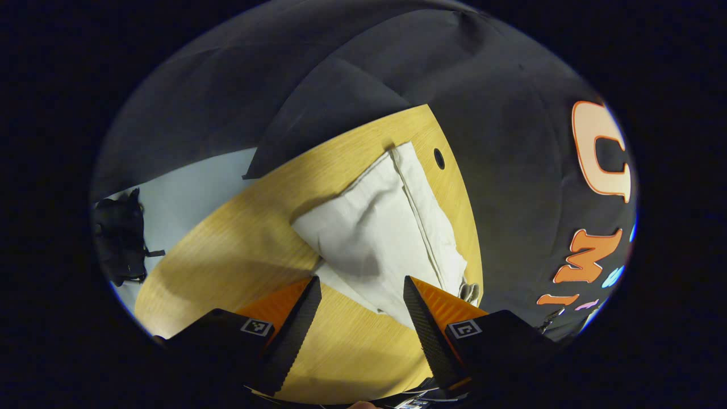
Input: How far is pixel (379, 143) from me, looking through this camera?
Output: 24.1 centimeters
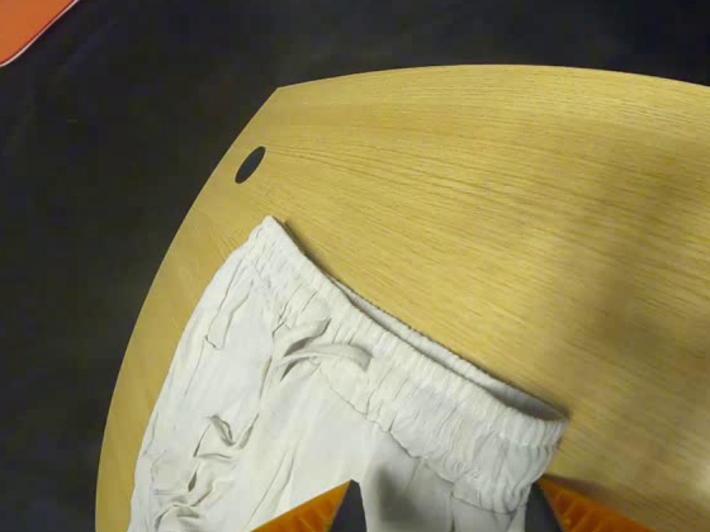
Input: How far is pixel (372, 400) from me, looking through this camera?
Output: 17.9 centimeters
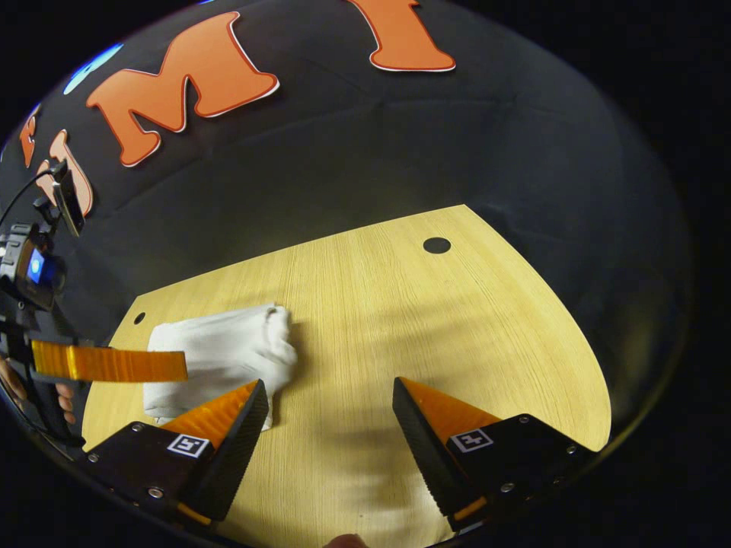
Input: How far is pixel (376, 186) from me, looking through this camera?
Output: 46.3 centimeters
